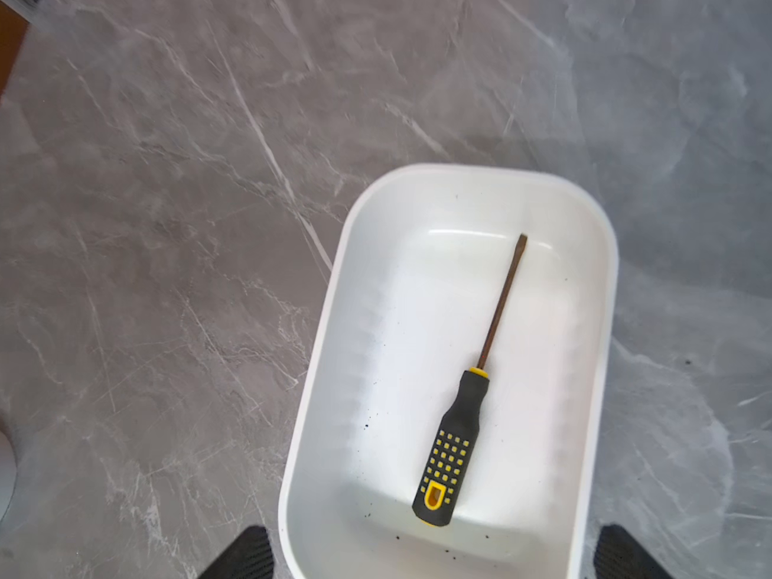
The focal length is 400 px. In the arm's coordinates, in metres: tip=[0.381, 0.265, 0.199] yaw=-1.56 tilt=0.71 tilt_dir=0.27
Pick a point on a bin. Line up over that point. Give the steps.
Bin: pixel (470, 172)
Spot straight below the gripper: (497, 461)
Gap right in the image ≈ -0.006 m
Gap up in the image ≈ 0.166 m
Image right, in the arm's axes = (cos(yaw), sin(yaw)) = (cos(-1.56), sin(-1.56)) = (0.011, -1.000)
Image up, in the arm's axes = (-sin(yaw), cos(yaw)) = (1.000, 0.011)
Move = gap right · image right + gap up · image up = -0.006 · (0.011, -1.000) + 0.166 · (1.000, 0.011) = (0.166, 0.008) m
New position = tip + move = (0.381, 0.265) + (0.166, 0.008) = (0.547, 0.273) m
Distance to move = √(0.166² + 0.008²) = 0.166 m
Lined up to begin with (within 0.02 m)? 0.166 ≥ 0.02, so no
